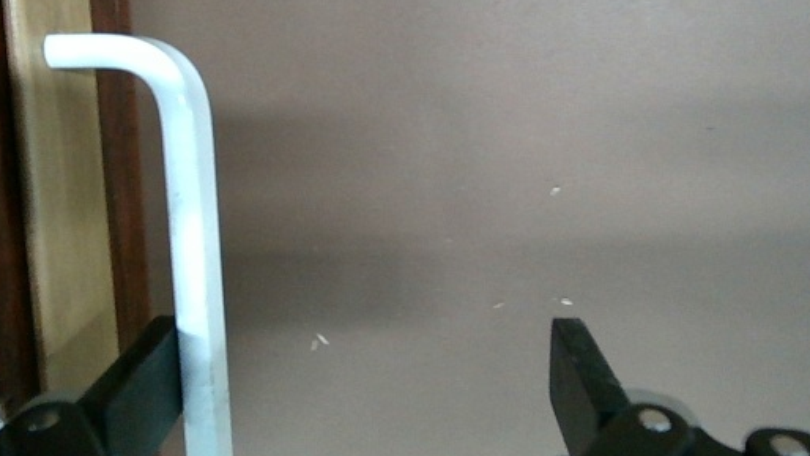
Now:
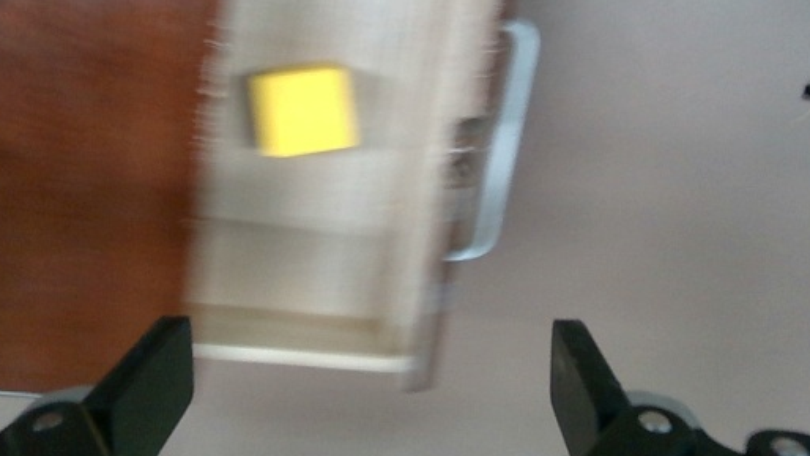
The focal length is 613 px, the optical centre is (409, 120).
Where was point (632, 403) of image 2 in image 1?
on the gripper
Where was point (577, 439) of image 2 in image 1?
on the gripper
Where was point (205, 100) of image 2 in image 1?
out of view
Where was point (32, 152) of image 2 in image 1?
out of view
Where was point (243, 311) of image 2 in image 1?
out of view
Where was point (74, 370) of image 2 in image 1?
out of view
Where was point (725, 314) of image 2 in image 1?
out of view
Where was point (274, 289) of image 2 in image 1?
out of view
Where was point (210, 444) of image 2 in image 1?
out of view
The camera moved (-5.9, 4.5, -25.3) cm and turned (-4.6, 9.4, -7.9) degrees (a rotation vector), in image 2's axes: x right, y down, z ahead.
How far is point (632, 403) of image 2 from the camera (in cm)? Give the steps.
Same point in image 1: it moves with the camera, so can't triangulate
Depth ≈ 11.6 cm
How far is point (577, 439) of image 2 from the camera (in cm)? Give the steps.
Same point in image 1: it moves with the camera, so can't triangulate
Depth ≈ 12.6 cm
